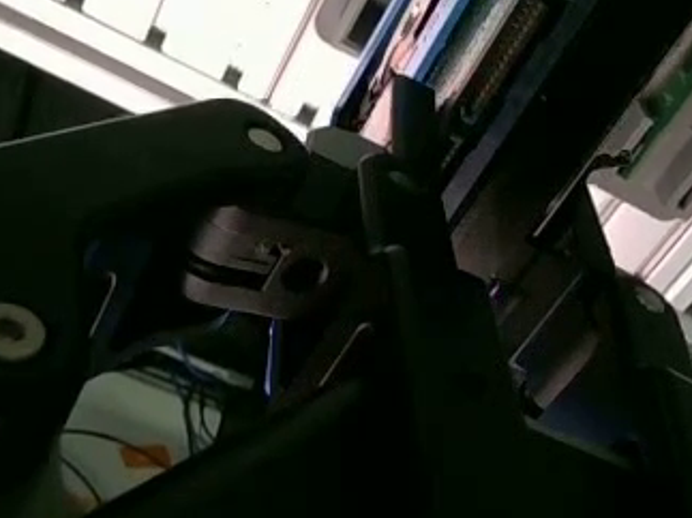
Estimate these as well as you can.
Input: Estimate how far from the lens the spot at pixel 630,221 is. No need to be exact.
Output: approx. 43 centimetres
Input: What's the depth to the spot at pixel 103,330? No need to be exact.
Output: approx. 10 centimetres
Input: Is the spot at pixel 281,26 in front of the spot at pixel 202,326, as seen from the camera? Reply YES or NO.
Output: NO
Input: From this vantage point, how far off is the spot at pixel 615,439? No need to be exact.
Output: approx. 11 centimetres
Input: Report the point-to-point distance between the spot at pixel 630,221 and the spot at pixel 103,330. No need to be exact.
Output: approx. 38 centimetres
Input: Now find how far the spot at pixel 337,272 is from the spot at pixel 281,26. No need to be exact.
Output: approx. 30 centimetres
